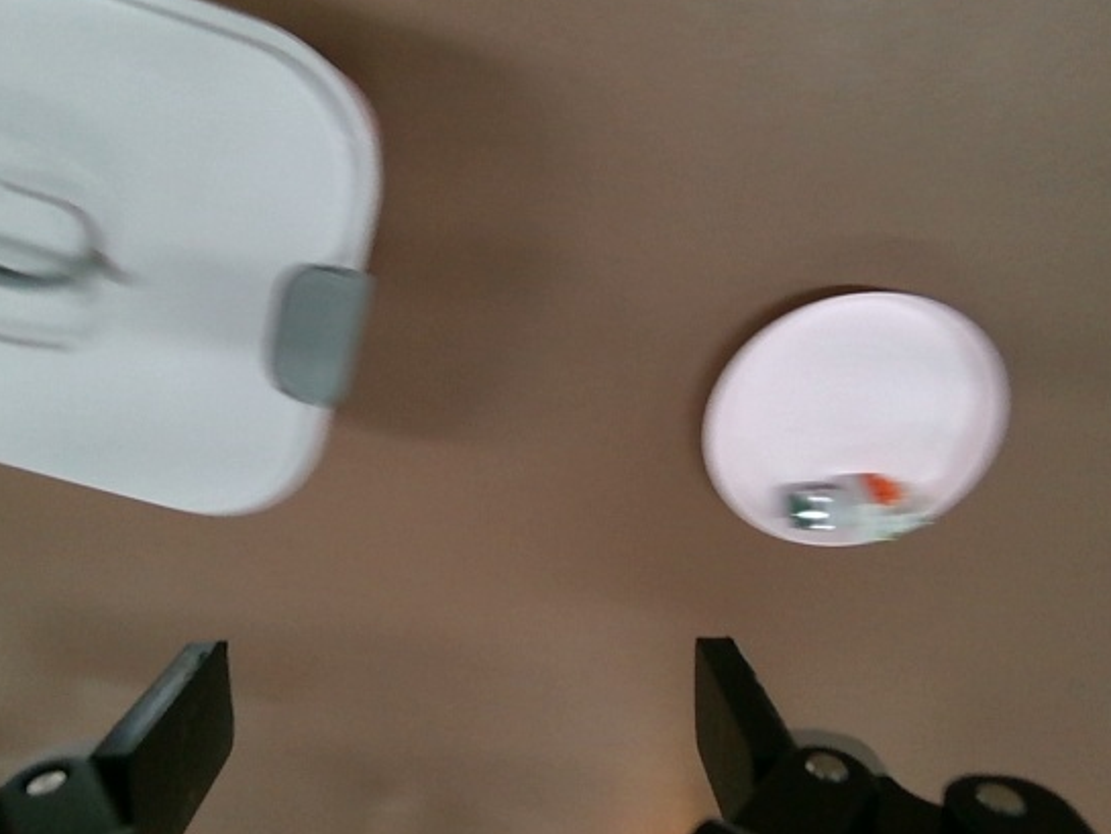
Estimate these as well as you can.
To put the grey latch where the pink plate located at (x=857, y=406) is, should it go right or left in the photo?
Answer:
right
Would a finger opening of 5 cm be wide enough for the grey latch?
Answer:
yes
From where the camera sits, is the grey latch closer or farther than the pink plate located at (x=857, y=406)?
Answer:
closer
